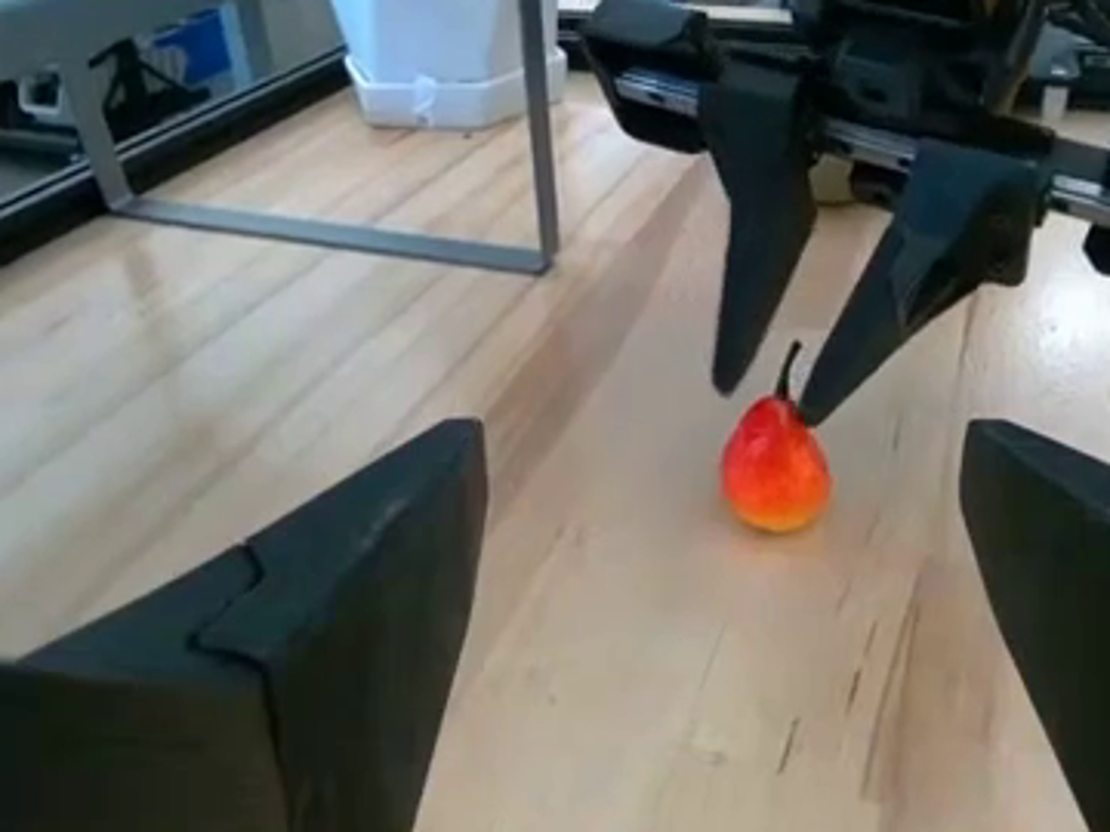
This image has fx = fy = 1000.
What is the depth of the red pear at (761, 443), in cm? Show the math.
Actual size ~ 2.4 cm
Opposite edges: (722, 452), (812, 432)
Size in the image = sqrt((812 - 722)**2 + (452 - 432)**2) = 92 px
Distance from the camera = focal length * actual size / size in the image = 1000 * 2.4 / 92 = 26.1 cm
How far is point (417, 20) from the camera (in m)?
0.528
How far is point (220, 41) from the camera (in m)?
3.260
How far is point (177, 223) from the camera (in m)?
0.450
